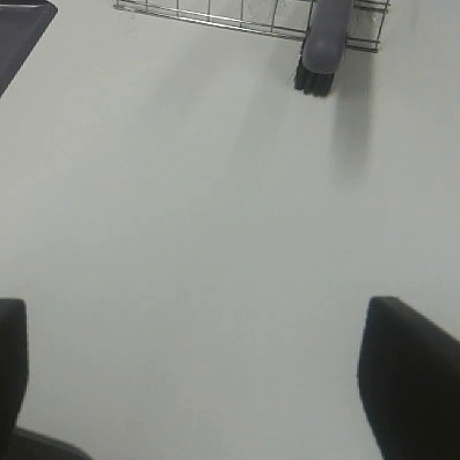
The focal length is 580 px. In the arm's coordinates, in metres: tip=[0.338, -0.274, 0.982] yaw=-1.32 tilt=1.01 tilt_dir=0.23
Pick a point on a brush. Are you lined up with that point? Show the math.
Brush: pixel (333, 5)
Spot straight below the gripper: below the image
Gap right in the image ≈ 0.125 m
Gap up in the image ≈ 0.352 m
Image right, in the arm's axes = (cos(yaw), sin(yaw)) = (cos(-1.32), sin(-1.32)) = (0.248, -0.969)
Image up, in the arm's axes = (-sin(yaw), cos(yaw)) = (0.969, 0.248)
Move = gap right × image right + gap up × image up = 0.125 × (0.248, -0.969) + 0.352 × (0.969, 0.248) = (0.372, -0.034) m
Target = tip + move = (0.338, -0.274) + (0.372, -0.034) = (0.710, -0.308) m
Distance to move = √(0.372² + (-0.034)²) = 0.374 m
Lined up (within 0.02 m)? 0.374 ≥ 0.02, so no
